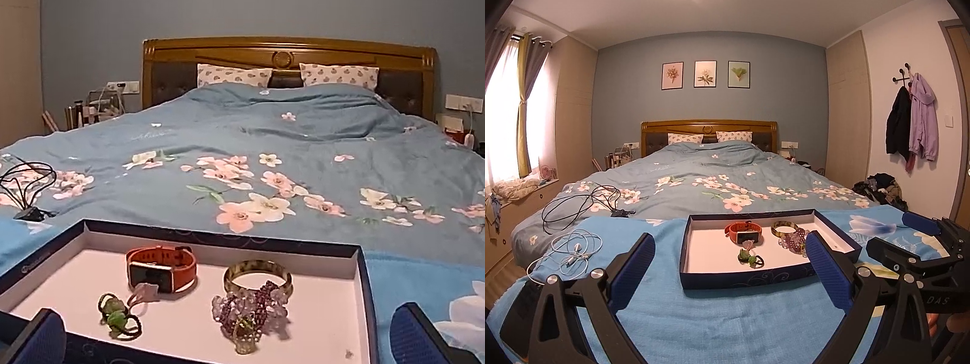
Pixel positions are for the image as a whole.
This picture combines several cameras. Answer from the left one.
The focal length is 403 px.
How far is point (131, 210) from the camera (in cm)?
67.0
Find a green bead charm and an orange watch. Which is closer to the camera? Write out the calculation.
Green bead charm: pixel (116, 317), depth ≈ 29.0 cm
Orange watch: pixel (162, 267), depth ≈ 33.9 cm
Depths: 29.0 < 33.9
Answer: green bead charm
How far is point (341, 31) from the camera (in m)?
2.152
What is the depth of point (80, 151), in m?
1.229
